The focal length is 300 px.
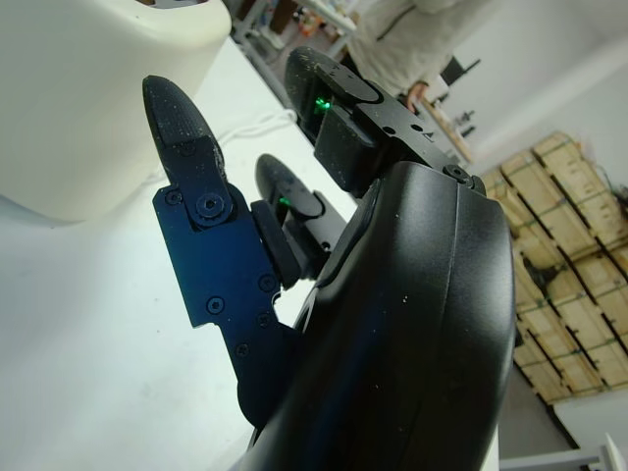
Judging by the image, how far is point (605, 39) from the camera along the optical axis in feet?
7.964

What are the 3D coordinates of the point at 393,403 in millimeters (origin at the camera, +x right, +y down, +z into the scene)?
(15, 29, 49)

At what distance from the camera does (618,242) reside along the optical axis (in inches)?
85.62

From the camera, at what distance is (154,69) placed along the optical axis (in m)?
0.139

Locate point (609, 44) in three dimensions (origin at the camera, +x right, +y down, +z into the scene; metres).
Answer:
(2.631, -1.617, 2.419)

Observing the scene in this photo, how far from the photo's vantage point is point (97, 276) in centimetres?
20.9

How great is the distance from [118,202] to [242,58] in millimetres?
473

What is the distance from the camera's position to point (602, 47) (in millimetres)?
2447

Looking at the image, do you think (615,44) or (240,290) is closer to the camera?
(240,290)

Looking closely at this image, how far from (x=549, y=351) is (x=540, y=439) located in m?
0.752

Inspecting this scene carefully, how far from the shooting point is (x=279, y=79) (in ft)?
8.221

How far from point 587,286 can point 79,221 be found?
10.834 feet

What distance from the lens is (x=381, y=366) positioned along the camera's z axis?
5.1 centimetres

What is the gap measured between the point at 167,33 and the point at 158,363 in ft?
0.661

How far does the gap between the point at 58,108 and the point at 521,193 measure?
118.74 inches

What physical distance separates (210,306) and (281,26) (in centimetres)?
318.8

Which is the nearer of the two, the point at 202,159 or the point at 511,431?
the point at 202,159

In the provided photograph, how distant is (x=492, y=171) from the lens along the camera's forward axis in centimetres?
254.3

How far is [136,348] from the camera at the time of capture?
20.3 cm

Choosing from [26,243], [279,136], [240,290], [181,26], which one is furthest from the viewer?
[279,136]

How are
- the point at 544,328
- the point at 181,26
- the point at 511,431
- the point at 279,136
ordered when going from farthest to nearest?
1. the point at 544,328
2. the point at 511,431
3. the point at 279,136
4. the point at 181,26

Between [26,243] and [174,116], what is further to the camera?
[26,243]

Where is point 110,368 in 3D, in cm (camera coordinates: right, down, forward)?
(-12.4, 8.7, 18.7)
